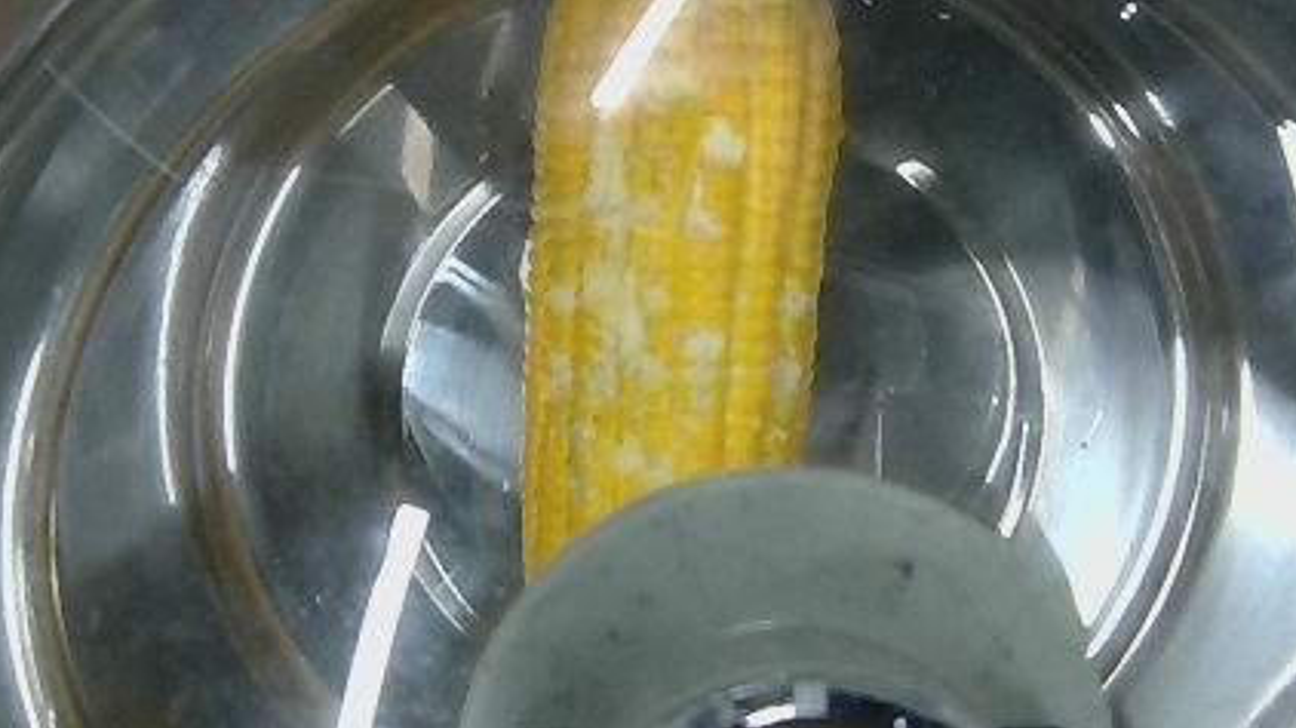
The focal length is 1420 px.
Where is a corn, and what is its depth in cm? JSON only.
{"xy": [680, 265], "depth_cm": 22.8}
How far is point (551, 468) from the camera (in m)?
0.242
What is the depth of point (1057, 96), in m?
0.242
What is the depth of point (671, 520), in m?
0.148
